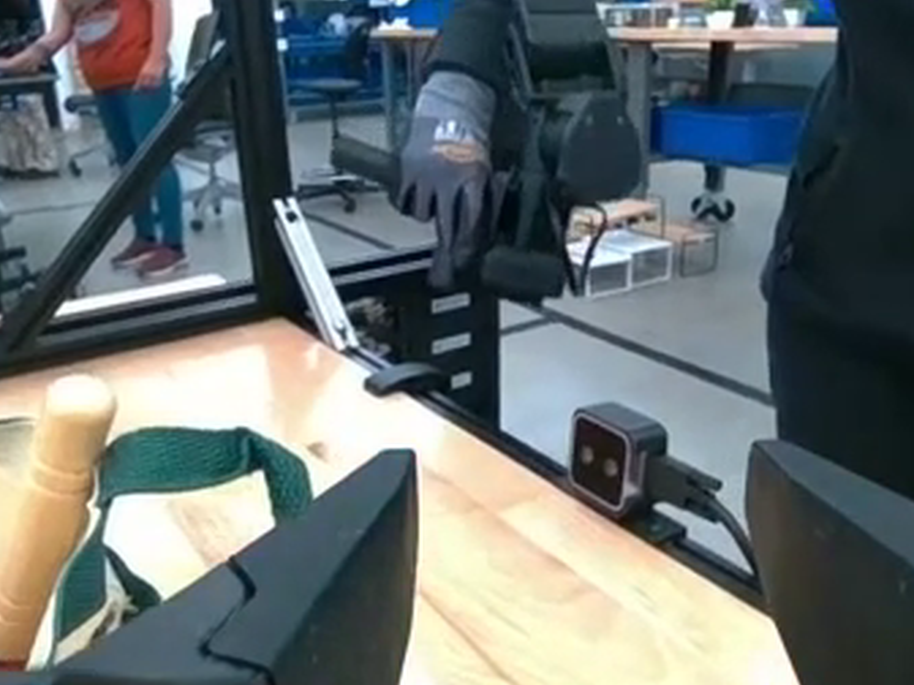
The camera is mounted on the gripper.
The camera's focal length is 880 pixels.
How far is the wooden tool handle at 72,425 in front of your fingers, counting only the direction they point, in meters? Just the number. 0.099
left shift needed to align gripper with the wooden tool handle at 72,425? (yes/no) Yes.
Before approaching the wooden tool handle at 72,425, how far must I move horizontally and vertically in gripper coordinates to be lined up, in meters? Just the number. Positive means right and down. (-0.116, 0.043)
